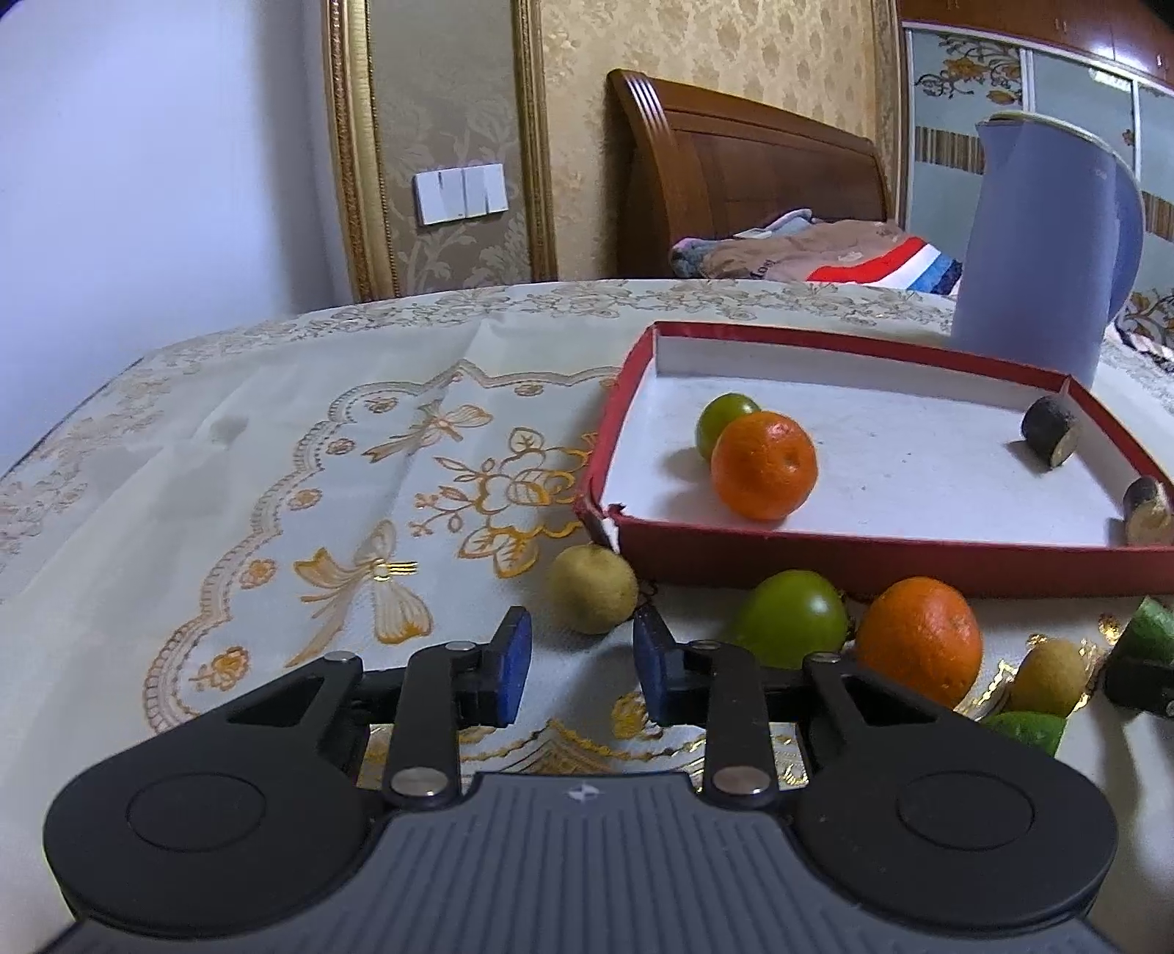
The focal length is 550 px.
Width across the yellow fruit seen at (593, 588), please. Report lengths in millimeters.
around 28 millimetres
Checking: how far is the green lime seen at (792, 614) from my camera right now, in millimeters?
around 147 millimetres
